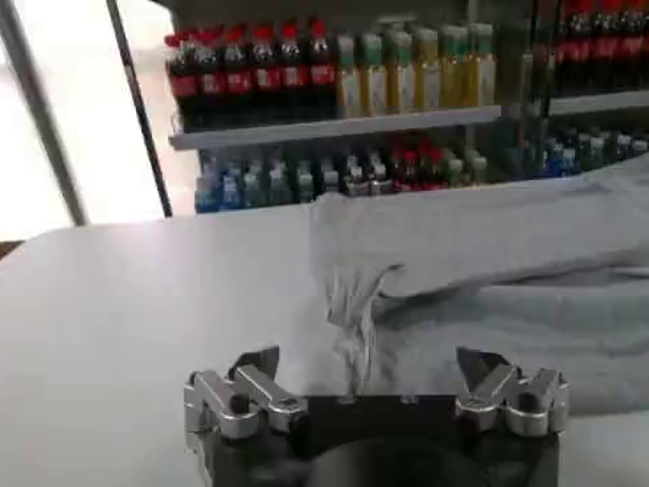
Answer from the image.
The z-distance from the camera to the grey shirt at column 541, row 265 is 0.314 metres.
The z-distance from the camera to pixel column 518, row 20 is 1.032 metres.
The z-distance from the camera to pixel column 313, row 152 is 1.433 metres.
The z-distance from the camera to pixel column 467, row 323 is 0.268 metres.
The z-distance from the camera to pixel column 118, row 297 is 0.334 metres.
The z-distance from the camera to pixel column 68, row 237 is 0.445 metres.
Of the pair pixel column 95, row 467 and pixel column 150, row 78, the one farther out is pixel column 150, row 78.
